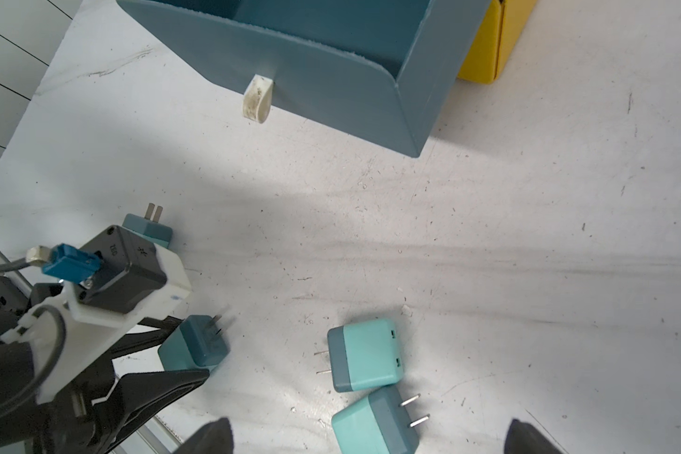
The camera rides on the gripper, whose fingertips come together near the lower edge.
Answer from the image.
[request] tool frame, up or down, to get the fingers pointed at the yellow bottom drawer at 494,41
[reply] up
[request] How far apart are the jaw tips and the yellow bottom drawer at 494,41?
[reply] 0.234 meters
